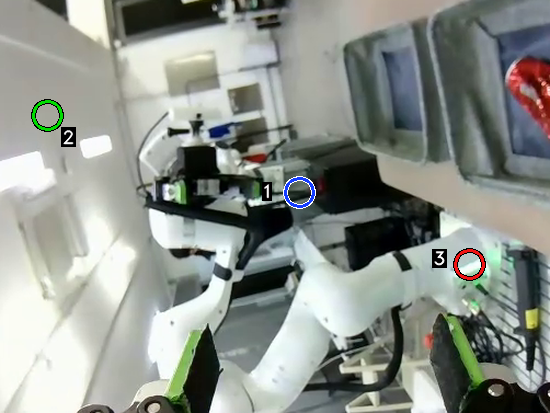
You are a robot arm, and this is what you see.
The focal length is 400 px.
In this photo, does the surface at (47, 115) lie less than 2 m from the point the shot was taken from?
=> no
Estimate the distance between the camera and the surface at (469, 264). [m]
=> 0.78
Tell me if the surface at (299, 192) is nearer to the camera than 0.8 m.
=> no
